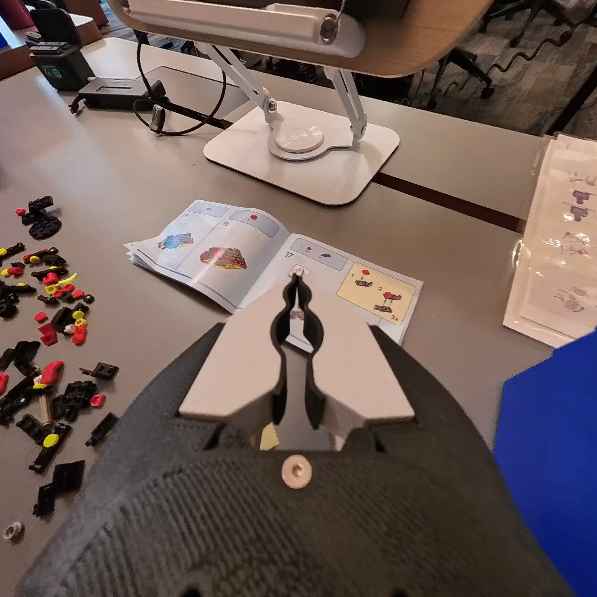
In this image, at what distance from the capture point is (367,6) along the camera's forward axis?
0.14 metres

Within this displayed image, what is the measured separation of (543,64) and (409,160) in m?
2.76

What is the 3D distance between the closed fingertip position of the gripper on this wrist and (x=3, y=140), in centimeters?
57.1

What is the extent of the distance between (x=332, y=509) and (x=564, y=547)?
109 mm

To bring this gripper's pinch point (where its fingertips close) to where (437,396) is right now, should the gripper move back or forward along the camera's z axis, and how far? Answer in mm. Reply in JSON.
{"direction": "back", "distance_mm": 84}

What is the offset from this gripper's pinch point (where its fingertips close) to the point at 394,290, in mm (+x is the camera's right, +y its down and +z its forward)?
(83, 8, 63)

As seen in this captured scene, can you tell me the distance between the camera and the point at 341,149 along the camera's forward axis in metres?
0.32

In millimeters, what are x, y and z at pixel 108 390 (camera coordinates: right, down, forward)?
(-146, 71, 192)

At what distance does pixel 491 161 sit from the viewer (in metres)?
0.29

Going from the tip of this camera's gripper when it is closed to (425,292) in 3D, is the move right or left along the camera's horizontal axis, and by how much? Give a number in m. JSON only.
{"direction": "right", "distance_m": 0.109}

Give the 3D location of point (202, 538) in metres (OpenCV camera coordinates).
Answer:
(-0.016, 0.040, 0.041)

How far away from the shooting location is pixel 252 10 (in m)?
0.16

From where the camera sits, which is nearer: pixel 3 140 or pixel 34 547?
pixel 34 547

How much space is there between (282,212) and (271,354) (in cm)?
22.4

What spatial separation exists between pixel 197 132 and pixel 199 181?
11.7 centimetres

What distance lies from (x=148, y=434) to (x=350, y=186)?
0.949 feet

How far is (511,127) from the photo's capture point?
1.49 m

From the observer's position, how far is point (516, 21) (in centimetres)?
223.4

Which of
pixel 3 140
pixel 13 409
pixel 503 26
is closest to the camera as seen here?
pixel 13 409

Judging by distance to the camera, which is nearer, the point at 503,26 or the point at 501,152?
the point at 501,152

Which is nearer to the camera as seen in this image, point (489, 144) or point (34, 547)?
point (34, 547)

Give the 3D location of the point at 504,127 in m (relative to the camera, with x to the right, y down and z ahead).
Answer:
(1.232, -1.021, 1.496)

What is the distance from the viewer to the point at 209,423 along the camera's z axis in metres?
0.06

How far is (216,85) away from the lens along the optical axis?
440 millimetres

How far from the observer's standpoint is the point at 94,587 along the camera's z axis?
37 millimetres

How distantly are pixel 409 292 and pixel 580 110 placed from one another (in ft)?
7.79

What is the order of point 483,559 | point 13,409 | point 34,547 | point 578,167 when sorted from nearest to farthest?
point 483,559 < point 34,547 < point 13,409 < point 578,167
